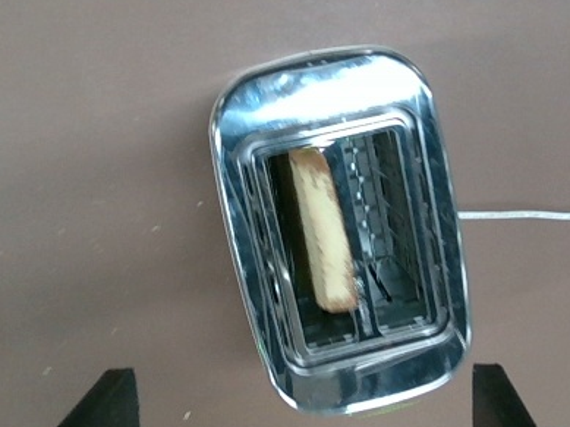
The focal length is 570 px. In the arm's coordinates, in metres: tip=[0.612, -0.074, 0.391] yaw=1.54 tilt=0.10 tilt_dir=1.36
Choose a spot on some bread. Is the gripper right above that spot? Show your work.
Bread: pixel (321, 231)
Going straight down, the gripper lands at: (293, 214)
Gap right in the image ≈ 0.018 m
Gap up in the image ≈ -0.008 m
Image right, in the arm's axes = (cos(yaw), sin(yaw)) = (cos(1.54), sin(1.54)) = (0.031, 1.000)
Image up, in the arm's axes = (-sin(yaw), cos(yaw)) = (-1.000, 0.031)
Move = gap right * image right + gap up * image up = 0.018 * (0.031, 1.000) + (-0.008) * (-1.000, 0.031) = (0.009, 0.018) m
New position = tip + move = (0.612, -0.074) + (0.009, 0.018) = (0.621, -0.056) m
Length of the move = sqrt(0.009^2 + 0.018^2) = 0.02012 m
Lined up (within 0.02 m)? 0.02012 >= 0.02, so no
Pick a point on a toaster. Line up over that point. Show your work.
Toaster: pixel (336, 94)
Going straight down, the gripper lands at: (293, 214)
Gap right in the image ≈ 0.030 m
Gap up in the image ≈ 0.080 m
Image right, in the arm's axes = (cos(yaw), sin(yaw)) = (cos(1.54), sin(1.54)) = (0.031, 1.000)
Image up, in the arm's axes = (-sin(yaw), cos(yaw)) = (-1.000, 0.031)
Move = gap right * image right + gap up * image up = 0.030 * (0.031, 1.000) + 0.080 * (-1.000, 0.031) = (-0.079, 0.032) m
New position = tip + move = (0.612, -0.074) + (-0.079, 0.032) = (0.533, -0.042) m
Length of the move = sqrt((-0.079)^2 + 0.032^2) = 0.085 m
Lined up to begin with (within 0.02 m)? 0.085 >= 0.02, so no
